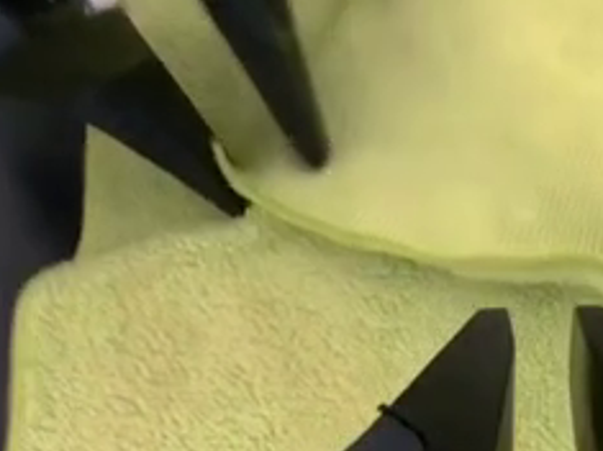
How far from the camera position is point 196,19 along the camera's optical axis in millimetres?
283

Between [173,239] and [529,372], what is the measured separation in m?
0.11

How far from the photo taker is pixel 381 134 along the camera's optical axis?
245 mm

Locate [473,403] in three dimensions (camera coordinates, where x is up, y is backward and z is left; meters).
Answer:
(-0.016, -0.074, -0.016)

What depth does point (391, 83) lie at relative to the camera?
9.87 inches

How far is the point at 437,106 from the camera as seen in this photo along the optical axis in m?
0.24

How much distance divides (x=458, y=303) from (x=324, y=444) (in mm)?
50

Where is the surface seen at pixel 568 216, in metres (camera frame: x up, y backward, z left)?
(0.002, -0.213, -0.071)

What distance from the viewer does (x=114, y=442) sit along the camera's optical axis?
23.9cm

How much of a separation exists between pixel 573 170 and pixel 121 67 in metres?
0.13

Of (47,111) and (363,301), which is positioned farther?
(47,111)

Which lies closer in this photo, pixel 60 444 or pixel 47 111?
pixel 60 444

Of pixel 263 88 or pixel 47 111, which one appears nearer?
pixel 263 88

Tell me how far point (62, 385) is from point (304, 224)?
82 mm

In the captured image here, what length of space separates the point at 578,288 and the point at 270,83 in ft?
0.33

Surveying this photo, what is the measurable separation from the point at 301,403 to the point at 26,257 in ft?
0.34

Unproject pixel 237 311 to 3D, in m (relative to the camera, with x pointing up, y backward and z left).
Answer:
(-0.024, -0.241, 0.016)

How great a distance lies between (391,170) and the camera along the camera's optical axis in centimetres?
23.9

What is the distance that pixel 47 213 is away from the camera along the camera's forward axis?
0.28 metres

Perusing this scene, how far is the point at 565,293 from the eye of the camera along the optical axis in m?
0.21

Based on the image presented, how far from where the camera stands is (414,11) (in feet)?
0.84
